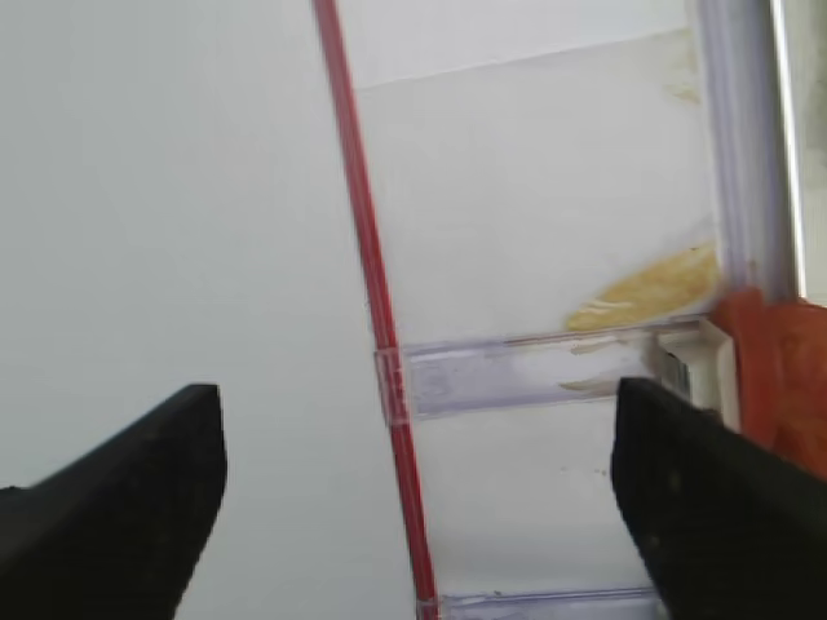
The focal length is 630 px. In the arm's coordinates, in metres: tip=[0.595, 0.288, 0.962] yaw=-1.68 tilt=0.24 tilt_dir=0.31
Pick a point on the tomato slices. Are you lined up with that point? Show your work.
Tomato slices: pixel (775, 375)
Spot straight below the gripper: (452, 280)
Offset right in the picture ~ 0.126 m
Offset up in the picture ~ -0.028 m
Picture right, in the arm's axes = (cos(yaw), sin(yaw)) = (cos(-1.68), sin(-1.68)) = (-0.109, -0.994)
Picture up, in the arm's axes = (-sin(yaw), cos(yaw)) = (0.994, -0.109)
Move = offset right * picture right + offset up * picture up = 0.126 * (-0.109, -0.994) + (-0.028) * (0.994, -0.109) = (-0.042, -0.122) m
New position = tip + move = (0.595, 0.288) + (-0.042, -0.122) = (0.553, 0.166) m
Length of the move = sqrt((-0.042)**2 + (-0.122)**2) = 0.129 m
Lined up (within 0.02 m)? 0.129 >= 0.02, so no
